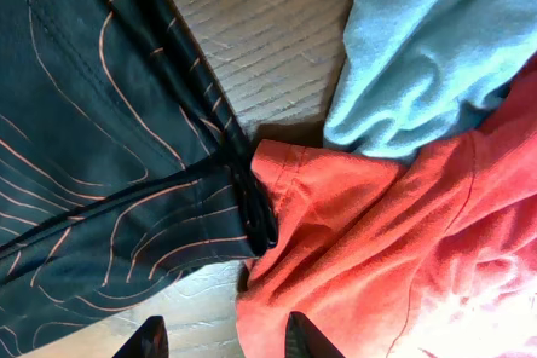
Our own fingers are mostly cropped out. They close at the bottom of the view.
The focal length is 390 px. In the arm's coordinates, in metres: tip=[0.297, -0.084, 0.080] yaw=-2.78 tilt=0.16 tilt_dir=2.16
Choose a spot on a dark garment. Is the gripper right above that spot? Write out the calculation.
Dark garment: pixel (48, 185)
Going straight down, the gripper lands at: (217, 174)
Error right in the image ≈ -0.076 m
Error up in the image ≈ -0.010 m
Image right, in the arm's axes = (cos(yaw), sin(yaw)) = (cos(-2.78), sin(-2.78)) = (-0.935, -0.354)
Image up, in the arm's axes = (-sin(yaw), cos(yaw)) = (0.354, -0.935)
Move = error right · image right + error up · image up = -0.076 · (-0.935, -0.354) + (-0.010) · (0.354, -0.935) = (0.068, 0.036) m
Goal = tip + move = (0.297, -0.084) + (0.068, 0.036) = (0.365, -0.048) m
Distance to move = √(0.068² + 0.036²) = 0.077 m
Lined up (within 0.02 m)? 0.077 ≥ 0.02, so no
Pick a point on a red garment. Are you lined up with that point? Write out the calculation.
Red garment: pixel (416, 255)
Going straight down, the gripper lands at: (217, 174)
Error right in the image ≈ 0.084 m
Error up in the image ≈ -0.030 m
Image right, in the arm's axes = (cos(yaw), sin(yaw)) = (cos(-2.78), sin(-2.78)) = (-0.935, -0.354)
Image up, in the arm's axes = (-sin(yaw), cos(yaw)) = (0.354, -0.935)
Move = error right · image right + error up · image up = 0.084 · (-0.935, -0.354) + (-0.030) · (0.354, -0.935) = (-0.089, -0.002) m
Goal = tip + move = (0.297, -0.084) + (-0.089, -0.002) = (0.208, -0.086) m
Distance to move = √((-0.089)² + (-0.002)²) = 0.089 m
Lined up (within 0.02 m)? 0.089 ≥ 0.02, so no
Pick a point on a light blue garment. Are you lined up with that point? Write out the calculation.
Light blue garment: pixel (440, 40)
Going straight down, the gripper lands at: (217, 174)
Error right in the image ≈ 0.074 m
Error up in the image ≈ 0.055 m
Image right, in the arm's axes = (cos(yaw), sin(yaw)) = (cos(-2.78), sin(-2.78)) = (-0.935, -0.354)
Image up, in the arm's axes = (-sin(yaw), cos(yaw)) = (0.354, -0.935)
Move = error right · image right + error up · image up = 0.074 · (-0.935, -0.354) + 0.055 · (0.354, -0.935) = (-0.050, -0.078) m
Goal = tip + move = (0.297, -0.084) + (-0.050, -0.078) = (0.247, -0.162) m
Distance to move = √((-0.050)² + (-0.078)²) = 0.093 m
Lined up (within 0.02 m)? 0.093 ≥ 0.02, so no
